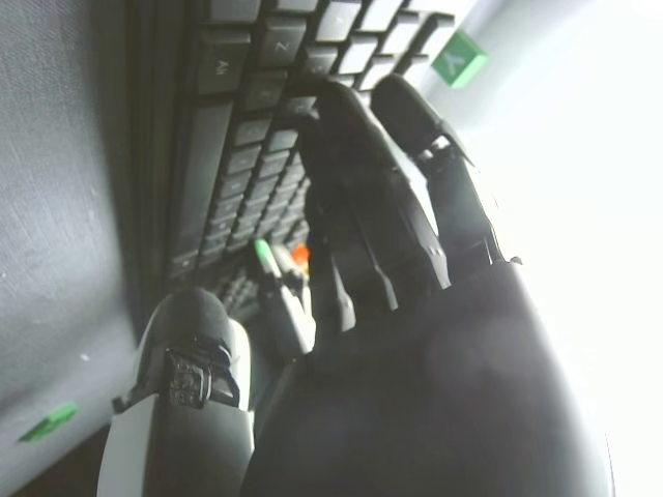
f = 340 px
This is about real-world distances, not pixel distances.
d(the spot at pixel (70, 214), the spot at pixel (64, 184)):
0.8in
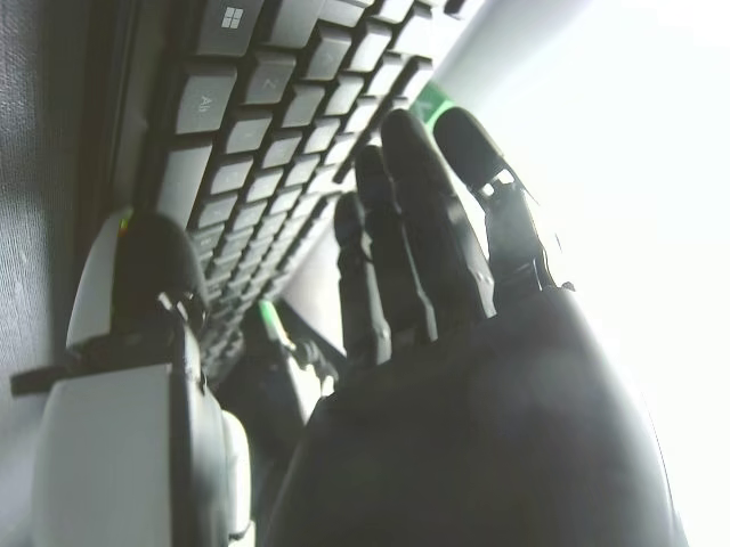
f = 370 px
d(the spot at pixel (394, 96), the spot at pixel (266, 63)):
3.4in
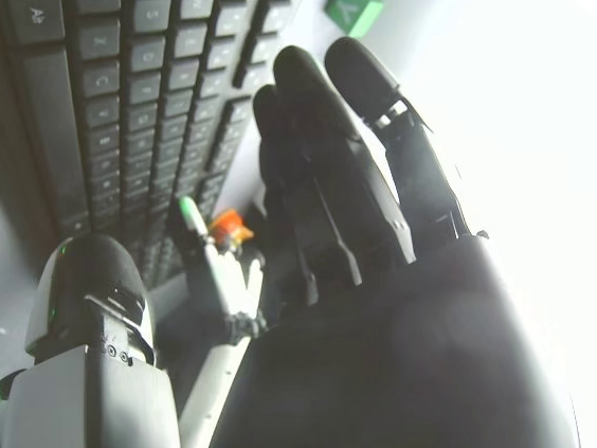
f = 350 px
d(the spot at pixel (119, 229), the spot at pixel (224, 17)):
6.8in
